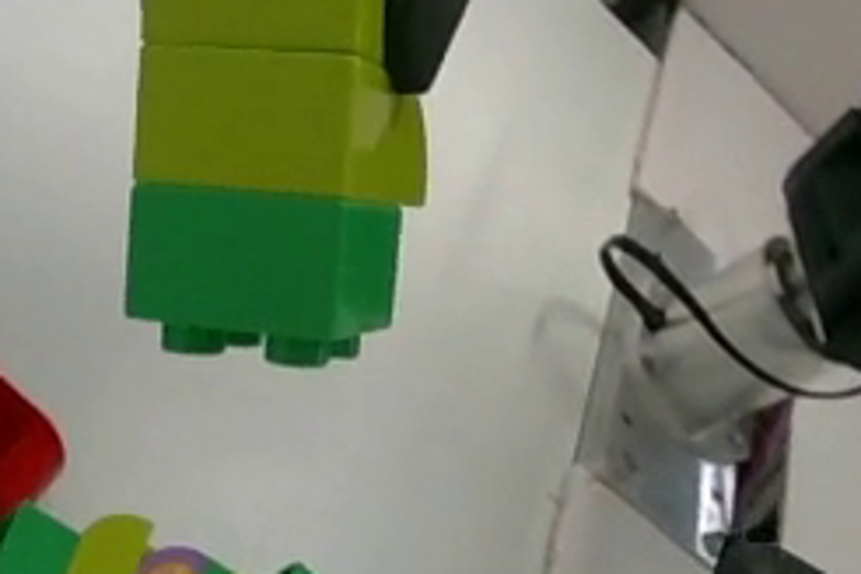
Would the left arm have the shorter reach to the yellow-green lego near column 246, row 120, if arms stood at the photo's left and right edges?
yes
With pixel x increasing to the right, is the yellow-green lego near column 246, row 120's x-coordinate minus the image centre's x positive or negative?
negative
